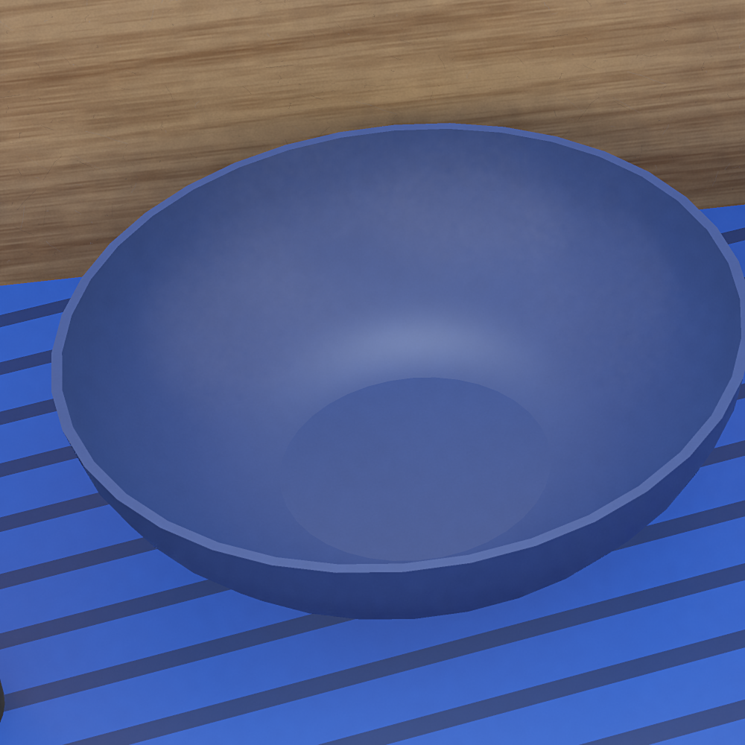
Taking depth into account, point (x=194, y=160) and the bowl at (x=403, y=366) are 10 cm apart.
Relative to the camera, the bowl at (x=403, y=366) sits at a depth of 82 cm.
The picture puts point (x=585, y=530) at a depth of 68 cm.
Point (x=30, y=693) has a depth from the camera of 73 cm.
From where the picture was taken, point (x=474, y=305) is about 82 cm away.
